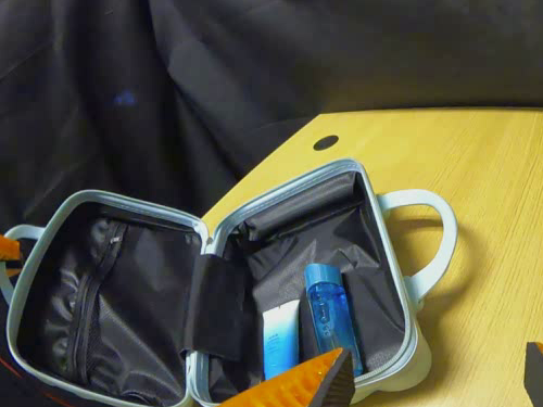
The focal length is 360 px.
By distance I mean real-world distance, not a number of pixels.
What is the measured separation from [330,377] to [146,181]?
3.424 feet

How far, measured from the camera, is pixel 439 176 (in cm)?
45.1

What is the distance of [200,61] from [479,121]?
0.795 m

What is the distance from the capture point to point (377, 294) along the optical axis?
0.327 metres

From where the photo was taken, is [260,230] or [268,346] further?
[260,230]

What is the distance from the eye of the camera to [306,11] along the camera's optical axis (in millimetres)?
617

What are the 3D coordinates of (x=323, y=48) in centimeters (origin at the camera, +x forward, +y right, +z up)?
(66.1, 7.6, 35.9)

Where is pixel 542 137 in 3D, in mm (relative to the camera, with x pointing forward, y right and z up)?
(397, 390, 121)

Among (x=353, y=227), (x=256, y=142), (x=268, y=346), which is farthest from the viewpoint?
(x=256, y=142)

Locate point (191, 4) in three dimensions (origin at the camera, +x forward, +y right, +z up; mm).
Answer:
(825, -302, 594)

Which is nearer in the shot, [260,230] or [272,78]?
[260,230]

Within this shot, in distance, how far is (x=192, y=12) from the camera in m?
0.843

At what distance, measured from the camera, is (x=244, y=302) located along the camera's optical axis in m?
0.411

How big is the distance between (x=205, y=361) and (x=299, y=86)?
0.679 meters

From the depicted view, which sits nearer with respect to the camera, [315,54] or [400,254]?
[400,254]

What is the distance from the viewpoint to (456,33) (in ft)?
1.480

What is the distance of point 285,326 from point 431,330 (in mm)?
157

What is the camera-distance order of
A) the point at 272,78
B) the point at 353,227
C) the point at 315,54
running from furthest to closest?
the point at 272,78 → the point at 315,54 → the point at 353,227

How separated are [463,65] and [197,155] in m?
0.835

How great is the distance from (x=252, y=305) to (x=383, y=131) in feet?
1.447

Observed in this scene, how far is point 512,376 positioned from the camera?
0.203 metres

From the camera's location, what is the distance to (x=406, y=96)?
61.5 centimetres

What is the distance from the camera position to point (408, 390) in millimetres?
251
